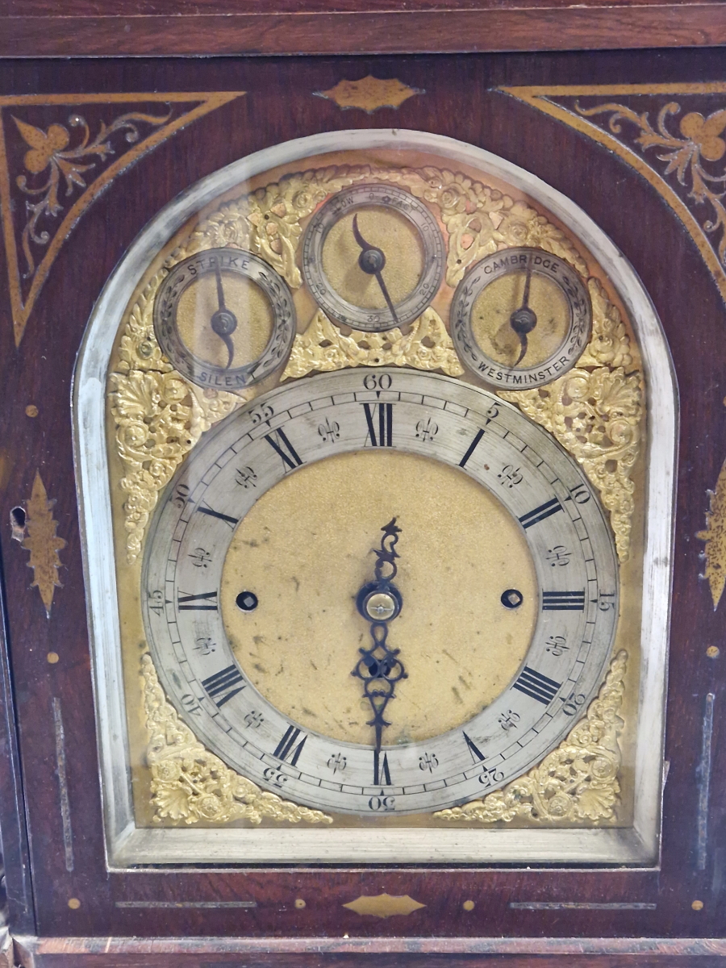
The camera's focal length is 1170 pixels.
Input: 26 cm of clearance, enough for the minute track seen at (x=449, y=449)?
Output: yes
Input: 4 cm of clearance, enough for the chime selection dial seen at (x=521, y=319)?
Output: no
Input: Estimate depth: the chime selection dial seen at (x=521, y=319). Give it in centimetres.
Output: roughly 42.5 cm
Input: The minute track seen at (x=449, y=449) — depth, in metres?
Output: roughly 0.436 m
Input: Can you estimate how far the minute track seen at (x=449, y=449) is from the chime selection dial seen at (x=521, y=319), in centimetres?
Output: roughly 5.5 cm
